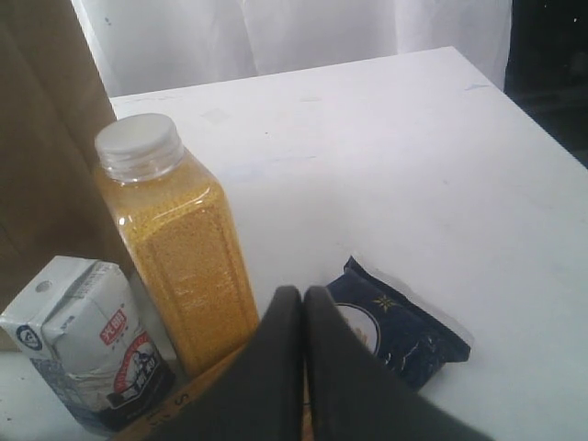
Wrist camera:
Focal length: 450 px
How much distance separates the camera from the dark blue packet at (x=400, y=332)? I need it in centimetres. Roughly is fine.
26 cm or so.
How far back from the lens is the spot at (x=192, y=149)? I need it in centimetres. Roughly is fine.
Approximately 53 cm.
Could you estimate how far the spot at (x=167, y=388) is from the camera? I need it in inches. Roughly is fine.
Around 11 in.
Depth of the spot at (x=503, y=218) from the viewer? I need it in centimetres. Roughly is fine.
Its depth is about 37 cm.
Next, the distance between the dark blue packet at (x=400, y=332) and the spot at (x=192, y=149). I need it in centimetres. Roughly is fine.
I'd say 35 cm.
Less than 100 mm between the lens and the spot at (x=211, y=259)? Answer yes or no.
No
